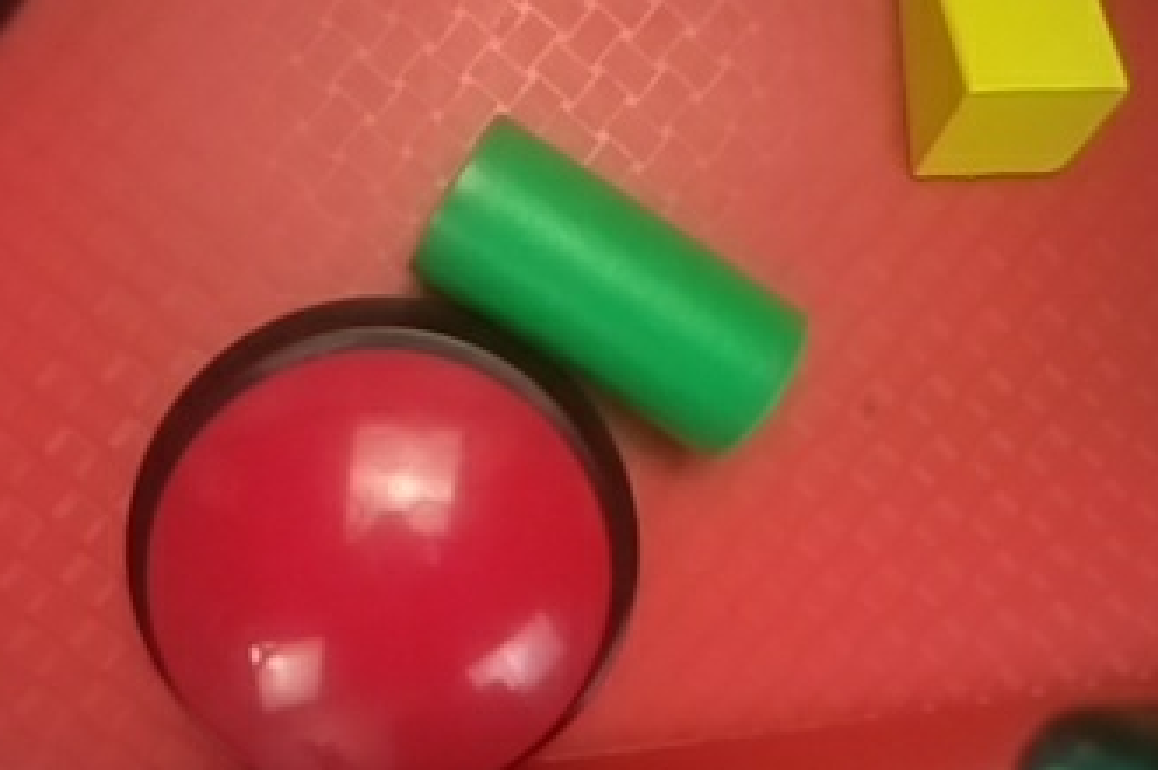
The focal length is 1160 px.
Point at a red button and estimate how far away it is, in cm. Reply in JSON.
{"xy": [386, 547], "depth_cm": 16.7}
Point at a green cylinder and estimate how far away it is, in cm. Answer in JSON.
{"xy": [537, 243], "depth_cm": 17.4}
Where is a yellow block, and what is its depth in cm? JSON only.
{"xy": [1009, 43], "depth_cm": 18.6}
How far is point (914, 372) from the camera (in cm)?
21.0
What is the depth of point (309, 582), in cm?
16.7
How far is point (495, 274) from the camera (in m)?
0.176
